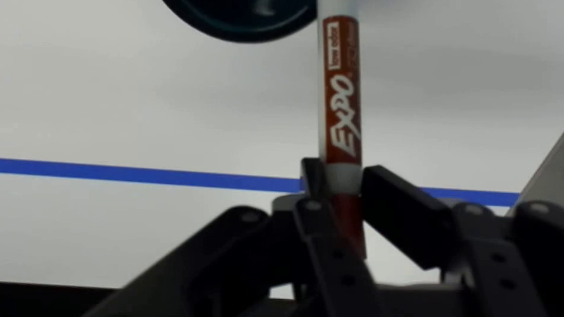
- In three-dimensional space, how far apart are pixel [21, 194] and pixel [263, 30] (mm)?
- Approximately 395 millimetres
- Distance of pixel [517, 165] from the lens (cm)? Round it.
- Approximately 45 centimetres
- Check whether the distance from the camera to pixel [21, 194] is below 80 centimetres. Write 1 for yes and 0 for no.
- 1
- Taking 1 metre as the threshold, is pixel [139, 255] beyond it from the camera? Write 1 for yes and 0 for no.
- 0
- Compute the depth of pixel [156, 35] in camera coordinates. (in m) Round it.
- Approximately 0.34 metres
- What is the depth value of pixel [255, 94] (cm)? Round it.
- Approximately 38 centimetres
